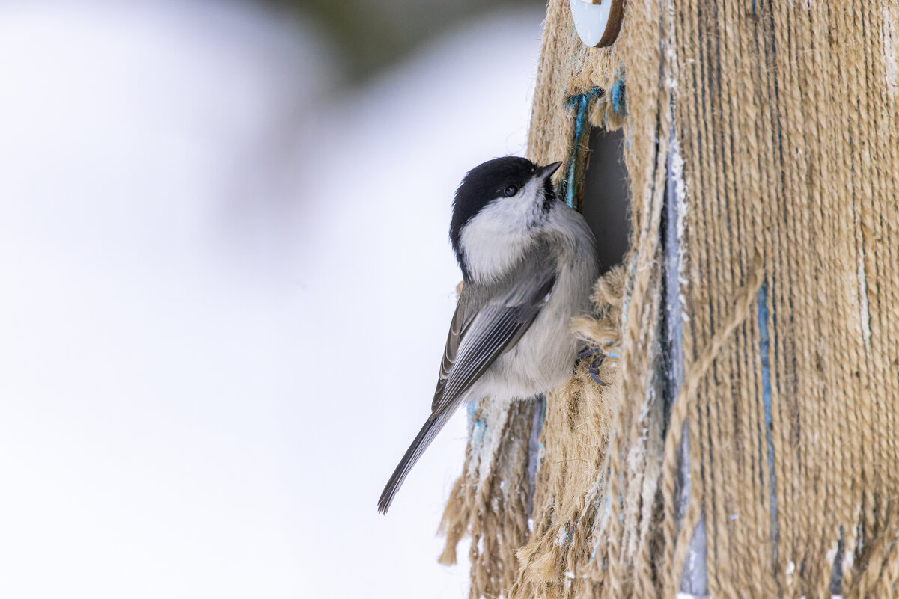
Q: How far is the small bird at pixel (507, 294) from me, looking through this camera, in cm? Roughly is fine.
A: 30 centimeters
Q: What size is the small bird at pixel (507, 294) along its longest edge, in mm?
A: 110 millimeters
